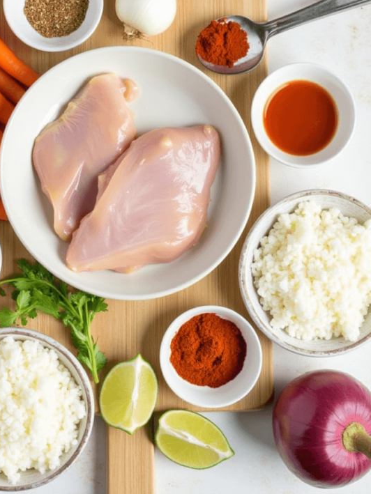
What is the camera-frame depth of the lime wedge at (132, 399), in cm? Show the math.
Edges: (130, 360), (130, 434)
Physical size across the view ≈ 6.1 cm
Size in the image = 434 − 360 = 74 px
Focal length ≈ 1190 px
Distance from the camera = focal length × physical size ÷ size in the image = 1190 × 6.1 ÷ 74 = 98.1 cm
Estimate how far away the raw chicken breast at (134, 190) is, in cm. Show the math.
Edges: (68, 267), (216, 130)
Physical size across the view ≈ 16.1 cm
Size in the image = √((216 − 68)² + (267 − 130)²) = 202 px
Distance from the camera = focal length × physical size ÷ size in the image = 1190 × 16.1 ÷ 202 = 94.8 cm
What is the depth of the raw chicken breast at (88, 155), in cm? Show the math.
Edges: (137, 87), (53, 228)
Physical size across the view ≈ 13.4 cm
Size in the image = √((137 − 53)² + (228 − 87)²) = 164 px
Distance from the camera = focal length × physical size ÷ size in the image = 1190 × 13.4 ÷ 164 = 97.2 cm
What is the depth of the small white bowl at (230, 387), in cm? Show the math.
Edges: (159, 356), (262, 356)
Physical size across the view ≈ 8.5 cm
Size in the image = 262 − 159 = 103 px
Distance from the camera = focal length × physical size ÷ size in the image = 1190 × 8.5 ÷ 103 = 98.2 cm
